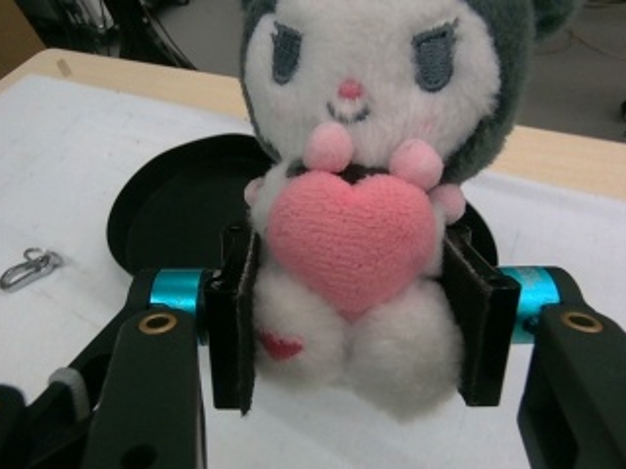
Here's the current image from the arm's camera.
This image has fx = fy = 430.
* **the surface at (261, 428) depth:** 9.9 inches
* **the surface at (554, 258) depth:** 11.3 inches
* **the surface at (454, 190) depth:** 3.7 inches
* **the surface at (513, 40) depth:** 3.1 inches
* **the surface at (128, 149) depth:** 17.3 inches
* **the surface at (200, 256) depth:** 13.2 inches
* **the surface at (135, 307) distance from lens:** 3.0 inches
